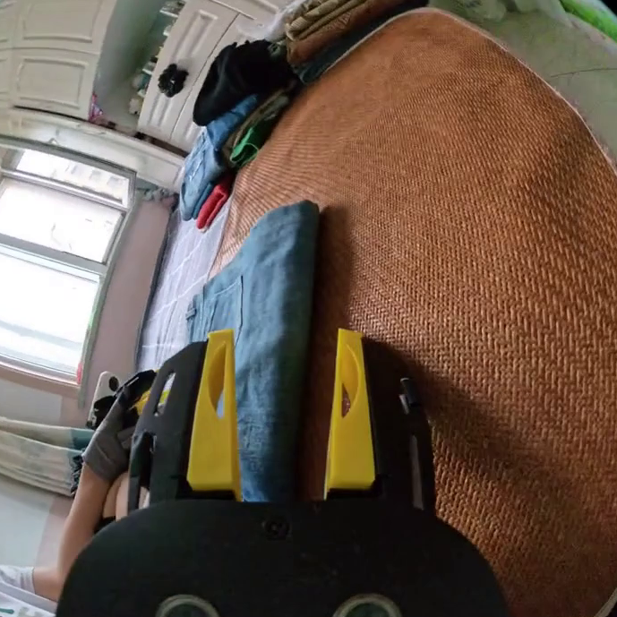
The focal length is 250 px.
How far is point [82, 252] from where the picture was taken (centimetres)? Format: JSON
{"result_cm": 150.3}
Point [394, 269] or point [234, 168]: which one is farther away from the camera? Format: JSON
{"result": "point [234, 168]"}
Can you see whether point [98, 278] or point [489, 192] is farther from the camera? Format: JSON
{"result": "point [98, 278]"}
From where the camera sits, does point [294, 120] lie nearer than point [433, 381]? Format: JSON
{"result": false}
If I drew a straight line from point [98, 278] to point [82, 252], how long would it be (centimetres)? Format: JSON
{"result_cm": 28.0}
